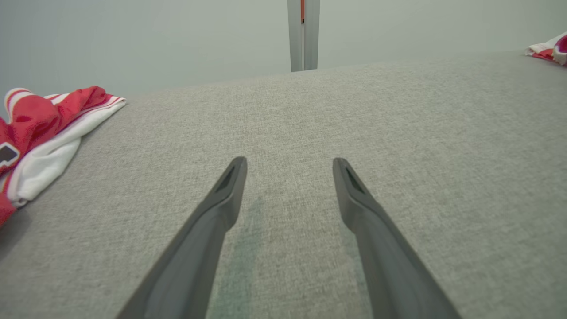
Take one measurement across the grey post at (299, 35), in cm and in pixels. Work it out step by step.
True span ≈ 7.6 cm
Endpoints: (289, 35), (318, 35)
Apparent span = 318 - 289 = 29 px
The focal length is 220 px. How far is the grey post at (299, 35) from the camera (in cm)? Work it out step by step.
Distance from the camera = focal length * true span / apparent span = 220 * 7.6 / 29 = 57.7 cm
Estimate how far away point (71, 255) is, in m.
0.103
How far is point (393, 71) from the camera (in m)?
0.255
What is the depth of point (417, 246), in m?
0.096
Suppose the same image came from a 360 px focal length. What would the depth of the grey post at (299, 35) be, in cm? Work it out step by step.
Distance from the camera = focal length * true span / apparent span = 360 * 7.6 / 29 = 94.3 cm
